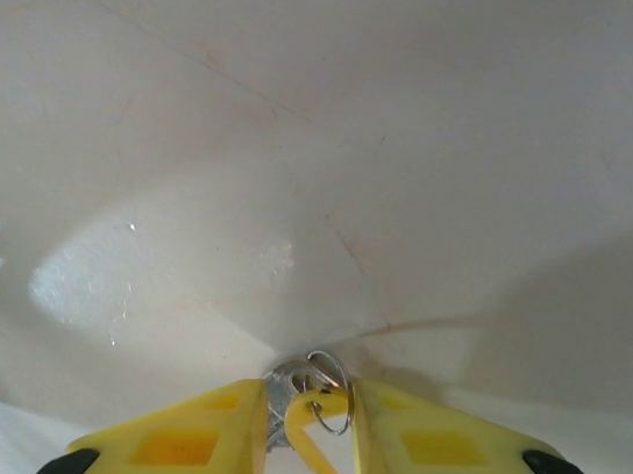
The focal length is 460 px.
* **larger camera distance the yellow-tagged key @ (x=290, y=403) or the point at (x=560, y=349):** the yellow-tagged key @ (x=290, y=403)
* **nearer item, the point at (x=449, y=34) vs the point at (x=247, y=330):** the point at (x=449, y=34)
* **depth reading for the point at (x=55, y=202):** 110 mm
* **the point at (x=206, y=449) distance from lens:** 72 mm
* **the point at (x=491, y=392) distance to camera:** 91 mm
* **the point at (x=133, y=86) depth:** 92 mm
* **Euclidean distance the point at (x=491, y=392) to the yellow-tagged key @ (x=290, y=403):** 45 mm
